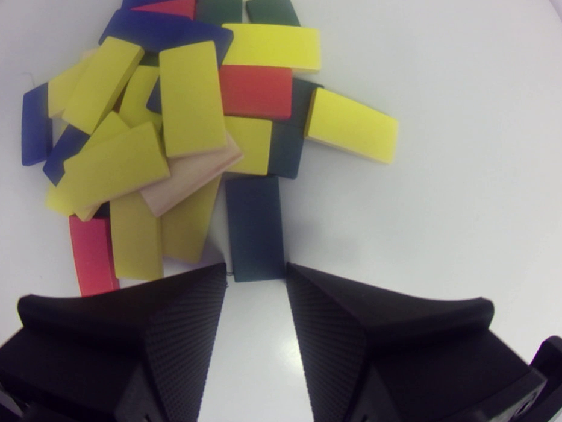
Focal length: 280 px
(1) Guess how far point (152, 116) is from the lens.
Solution: 0.094 metres
(2) When you look at this picture and think about how far things are from the camera, which would you say is nearer, point (158, 286) or the dark green brick located at (254, 226)?
Solution: point (158, 286)
(3) At what distance from the camera does point (355, 415) appear?
Solution: 0.058 metres
(4) how far away is point (221, 325) from the camera in this shot
Solution: 0.117 metres
